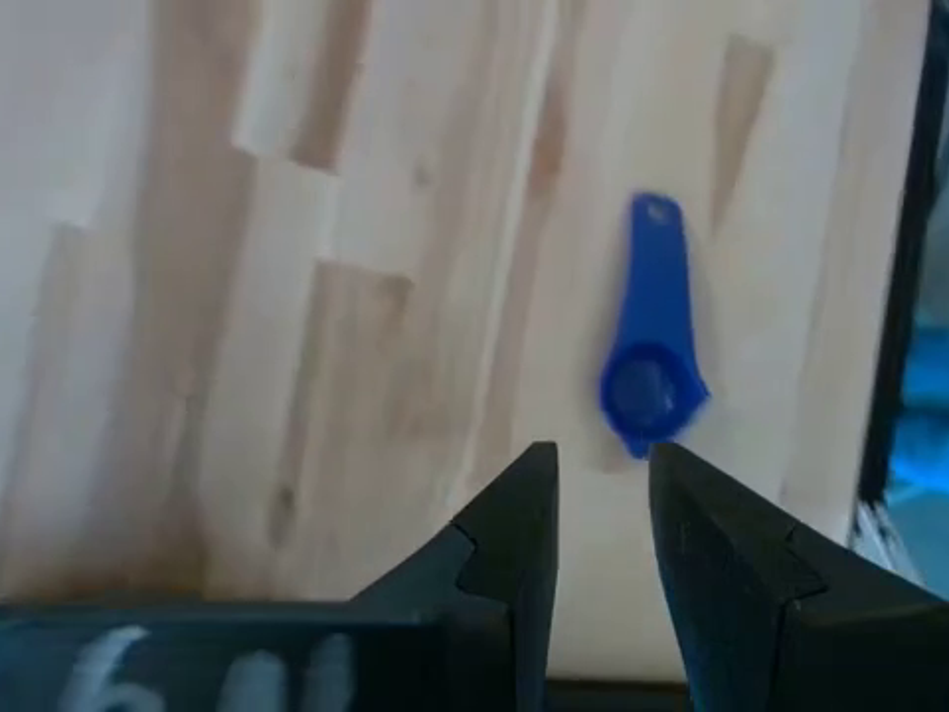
Measured at the fingertips, my distance to the cup at (651, 376) is 21.9 cm.
